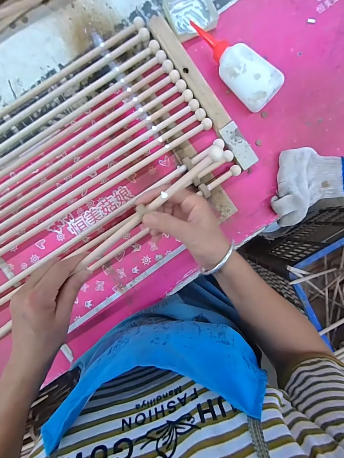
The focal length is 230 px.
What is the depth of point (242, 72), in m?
0.342
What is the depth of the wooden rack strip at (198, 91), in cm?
38.9
